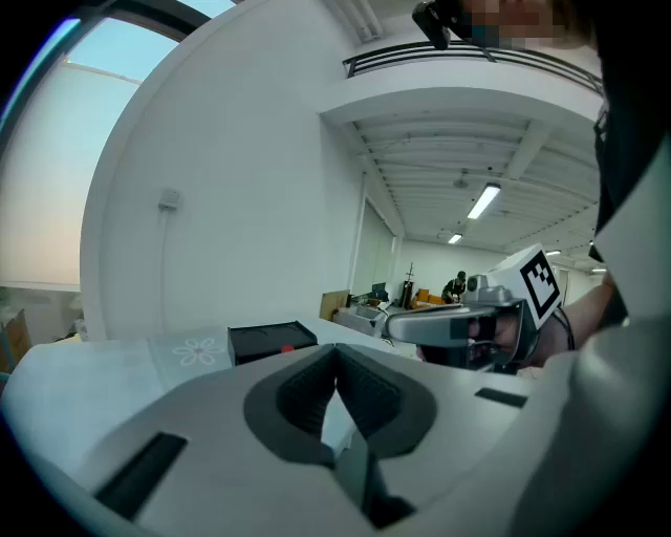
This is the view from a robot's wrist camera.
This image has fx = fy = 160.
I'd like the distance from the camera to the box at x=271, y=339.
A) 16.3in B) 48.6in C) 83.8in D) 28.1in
A
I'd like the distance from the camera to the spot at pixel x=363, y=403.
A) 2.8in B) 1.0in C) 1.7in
A
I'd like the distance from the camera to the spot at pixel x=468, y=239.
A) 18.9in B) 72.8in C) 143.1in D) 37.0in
C
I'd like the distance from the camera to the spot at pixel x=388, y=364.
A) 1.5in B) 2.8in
B
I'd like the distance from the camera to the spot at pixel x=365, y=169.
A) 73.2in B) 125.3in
A
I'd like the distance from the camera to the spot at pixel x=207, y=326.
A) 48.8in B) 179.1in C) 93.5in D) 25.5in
D
